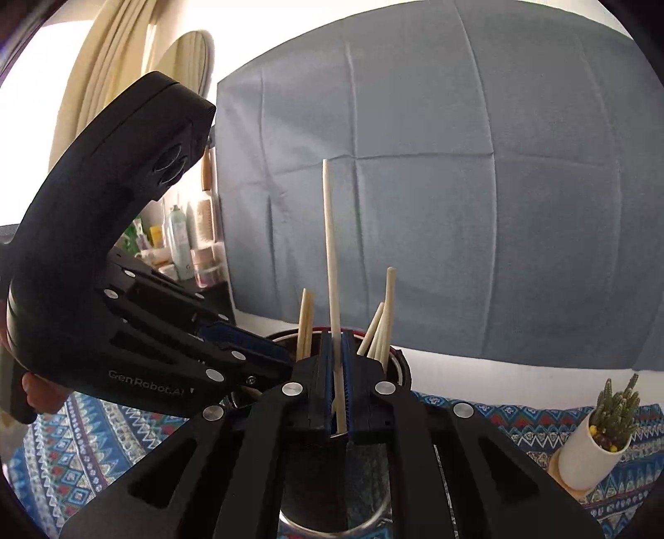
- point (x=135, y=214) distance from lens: 8.4 cm.
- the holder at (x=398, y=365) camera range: 13.8 cm.
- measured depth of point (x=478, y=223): 29.6 cm.
